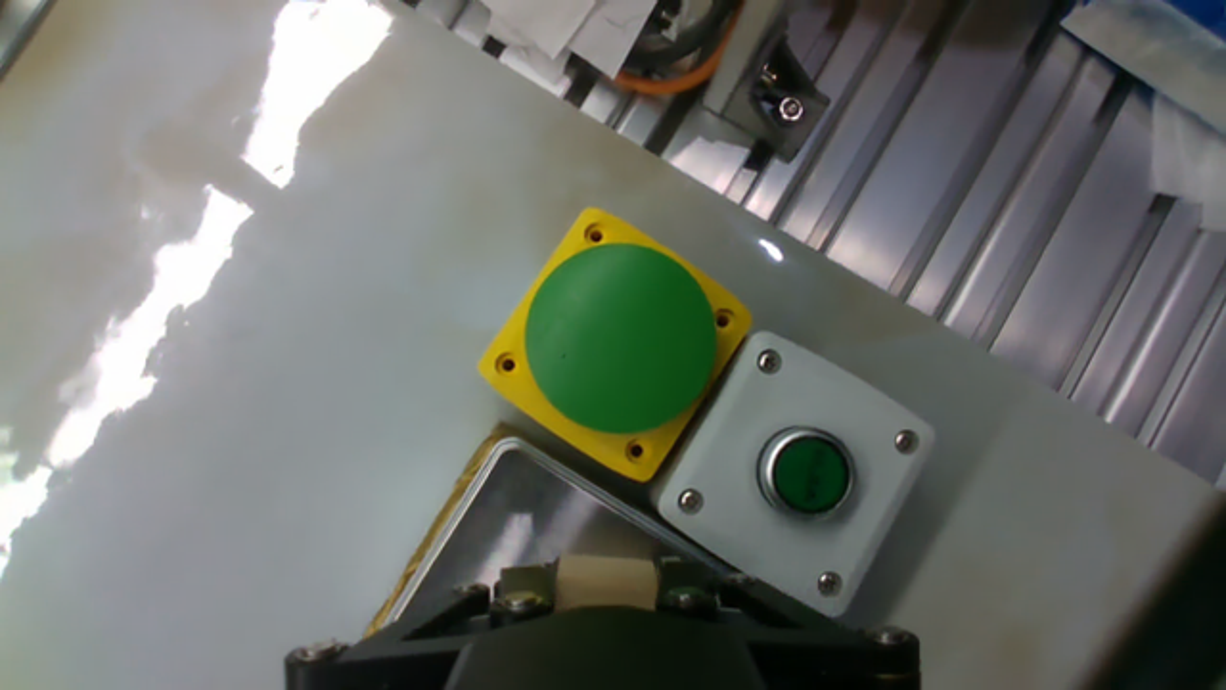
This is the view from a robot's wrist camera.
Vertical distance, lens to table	34.6 cm
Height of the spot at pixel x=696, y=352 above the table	8.4 cm
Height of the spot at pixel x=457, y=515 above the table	6.3 cm
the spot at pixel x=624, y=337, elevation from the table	8.6 cm
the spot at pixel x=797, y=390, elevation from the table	7.2 cm
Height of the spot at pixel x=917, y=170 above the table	0.0 cm
